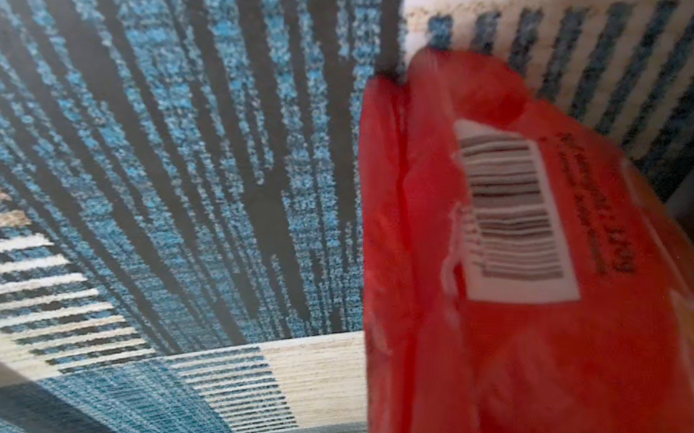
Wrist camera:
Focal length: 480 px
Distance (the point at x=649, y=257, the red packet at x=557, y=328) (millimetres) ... 37
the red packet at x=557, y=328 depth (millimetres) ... 102
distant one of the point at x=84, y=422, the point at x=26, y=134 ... point at x=84, y=422
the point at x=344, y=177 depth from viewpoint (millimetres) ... 191
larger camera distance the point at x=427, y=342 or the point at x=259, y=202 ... point at x=259, y=202
